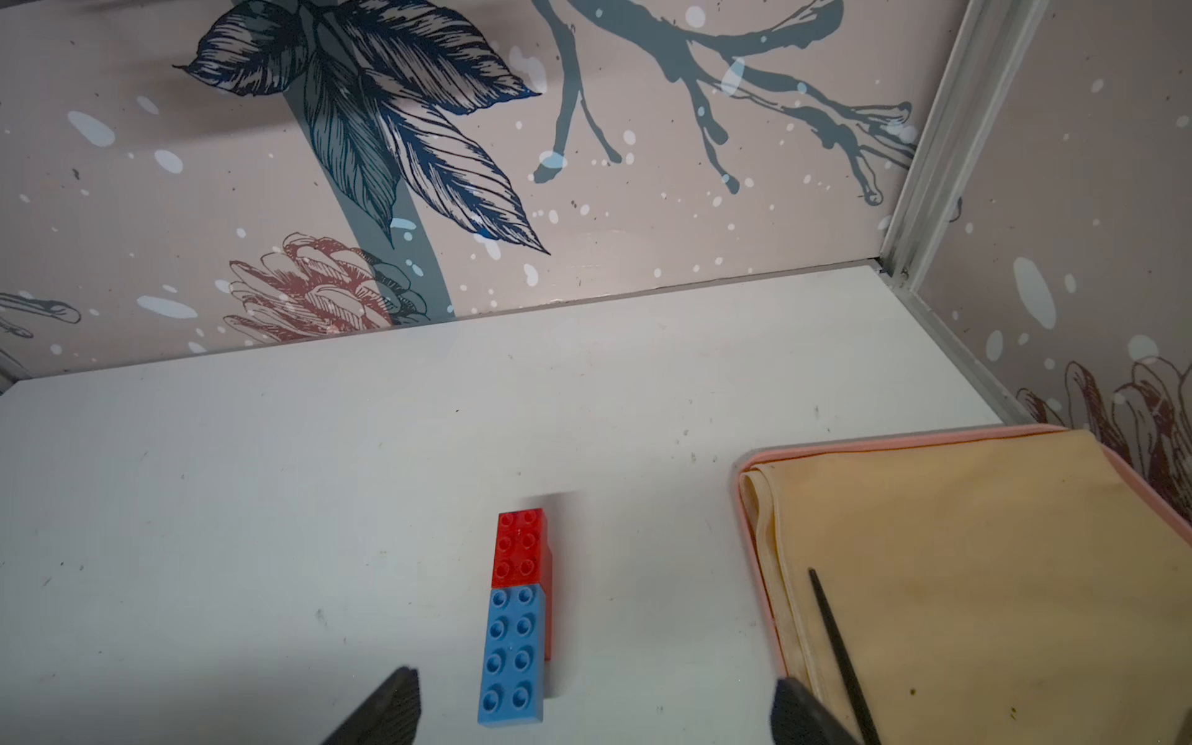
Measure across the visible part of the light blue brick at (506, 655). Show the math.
Actual size ≈ 3.4 cm
Endpoints: (484, 654), (544, 657)
Apparent size = √((544 - 484)² + (657 - 654)²) = 60 px
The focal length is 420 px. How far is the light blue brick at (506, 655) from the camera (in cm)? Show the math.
Distance from the camera = focal length × actual size / apparent size = 420 × 3.4 / 60 = 23.8 cm
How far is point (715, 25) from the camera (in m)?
0.400
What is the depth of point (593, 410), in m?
0.403
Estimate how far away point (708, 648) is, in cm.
26.3
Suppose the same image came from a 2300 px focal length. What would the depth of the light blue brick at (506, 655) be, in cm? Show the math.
Distance from the camera = focal length × actual size / apparent size = 2300 × 3.4 / 60 = 130.3 cm
